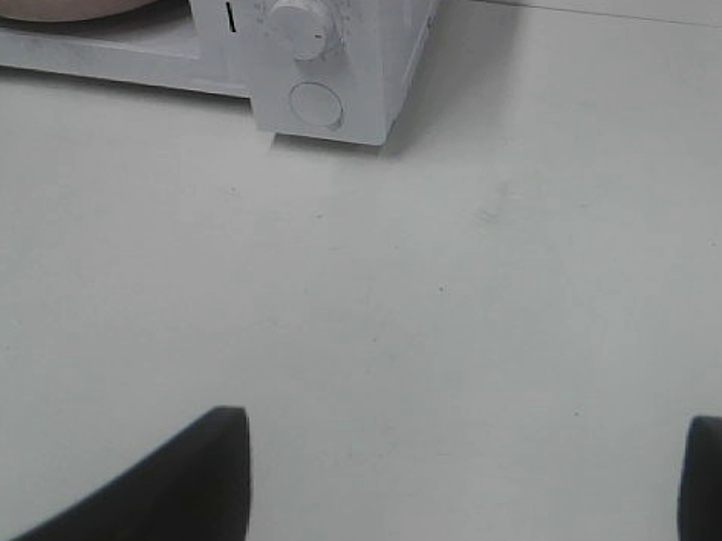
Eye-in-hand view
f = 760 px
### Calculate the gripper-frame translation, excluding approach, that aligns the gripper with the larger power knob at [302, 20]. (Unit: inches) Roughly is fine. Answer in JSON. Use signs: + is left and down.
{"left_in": 4, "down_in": -2}

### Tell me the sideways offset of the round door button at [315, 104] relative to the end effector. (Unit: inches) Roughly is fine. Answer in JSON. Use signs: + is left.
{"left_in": 4}

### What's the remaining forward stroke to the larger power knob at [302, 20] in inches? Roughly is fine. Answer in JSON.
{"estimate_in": 15}

